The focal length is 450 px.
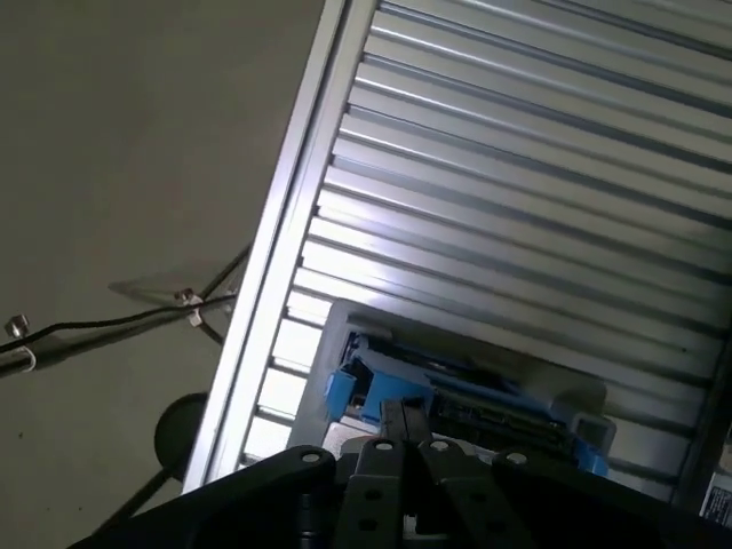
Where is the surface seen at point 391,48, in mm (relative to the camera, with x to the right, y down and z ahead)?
(18, -171, 334)

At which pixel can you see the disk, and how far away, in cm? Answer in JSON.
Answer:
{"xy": [493, 410], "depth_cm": 19.0}

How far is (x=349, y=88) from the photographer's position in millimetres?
336

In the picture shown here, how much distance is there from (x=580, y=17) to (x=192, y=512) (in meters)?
0.39

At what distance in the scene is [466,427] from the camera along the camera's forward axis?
18.6cm

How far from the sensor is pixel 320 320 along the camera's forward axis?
0.34 meters

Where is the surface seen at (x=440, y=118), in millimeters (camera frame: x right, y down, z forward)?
(55, -119, 335)

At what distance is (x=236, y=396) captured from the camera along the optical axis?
344 mm

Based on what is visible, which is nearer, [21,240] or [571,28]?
[571,28]

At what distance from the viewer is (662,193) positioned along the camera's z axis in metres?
0.33

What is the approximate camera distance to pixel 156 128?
3.821 ft

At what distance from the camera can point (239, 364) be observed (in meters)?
0.34

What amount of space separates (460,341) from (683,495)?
0.668 feet

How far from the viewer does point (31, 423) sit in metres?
1.19

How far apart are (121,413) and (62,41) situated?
99.3 cm

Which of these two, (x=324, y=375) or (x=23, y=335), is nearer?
(x=324, y=375)

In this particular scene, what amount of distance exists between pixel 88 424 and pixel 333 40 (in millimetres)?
1265

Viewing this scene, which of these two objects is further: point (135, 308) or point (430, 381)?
point (135, 308)
